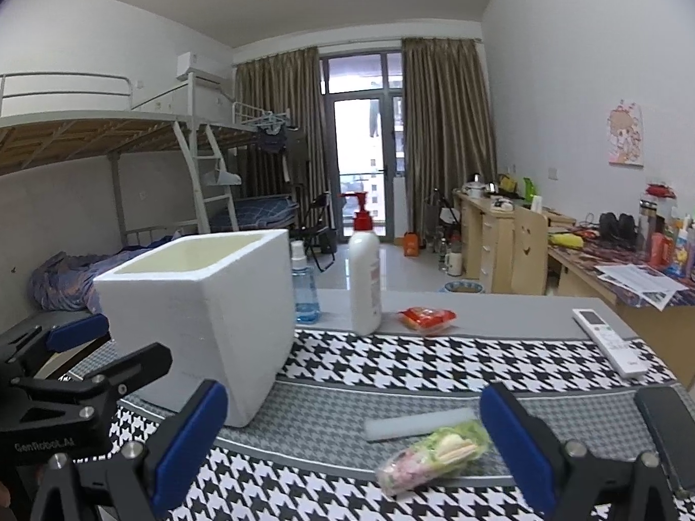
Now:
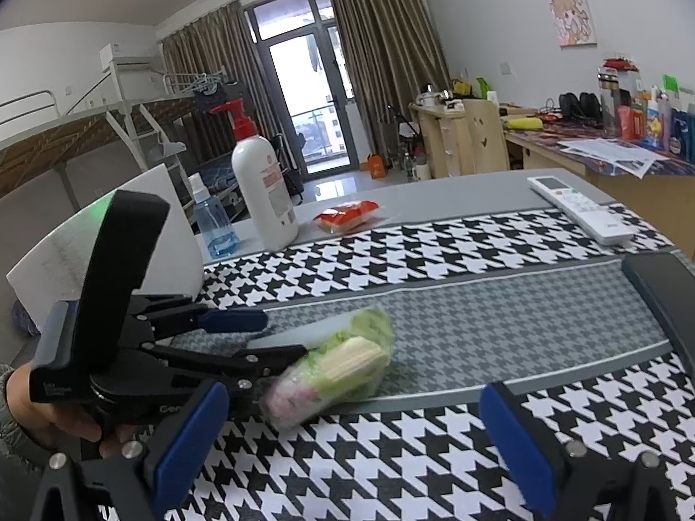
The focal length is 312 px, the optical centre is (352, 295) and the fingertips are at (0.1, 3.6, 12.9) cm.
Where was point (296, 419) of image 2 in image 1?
[409, 487]
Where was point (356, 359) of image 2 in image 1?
[459, 450]
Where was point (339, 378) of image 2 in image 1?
[447, 463]
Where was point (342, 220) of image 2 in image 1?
[428, 324]
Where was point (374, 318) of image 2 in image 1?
[475, 425]
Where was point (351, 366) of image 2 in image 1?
[455, 455]
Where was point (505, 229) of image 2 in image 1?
[553, 356]
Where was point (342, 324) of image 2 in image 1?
[442, 421]
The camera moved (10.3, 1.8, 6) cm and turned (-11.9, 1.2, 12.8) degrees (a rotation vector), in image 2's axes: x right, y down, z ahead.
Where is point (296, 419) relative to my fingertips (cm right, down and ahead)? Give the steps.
Match in image 1: (409, 487)
Lens distortion: too large to triangulate
Estimated depth ≈ 16.6 cm
Right of the camera ≈ -3.2 cm
Down from the camera ≈ 7.1 cm
Offset = (right, down, depth) − fingertips = (-3.2, 7.1, 16.6) − (0.1, 3.6, 12.9) = (-3.3, 3.5, 3.7) cm
If I closed now, would that point be between the fingertips? no
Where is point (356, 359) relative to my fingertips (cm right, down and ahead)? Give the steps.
Match in image 1: (459, 450)
Lens distortion: too large to triangulate
Estimated depth ≈ 16.1 cm
Right of the camera = (x − centre x) × depth ÷ focal length = (356 − 352) × 16.1 ÷ 312 = 0.2 cm
Down from the camera = (y − centre y) × depth ÷ focal length = (359 − 295) × 16.1 ÷ 312 = 3.3 cm
Offset = (right, down, depth) − fingertips = (0.2, 3.3, 16.1) − (0.1, 3.6, 12.9) = (0.1, -0.3, 3.2) cm
If I closed now, would that point be between the fingertips? no
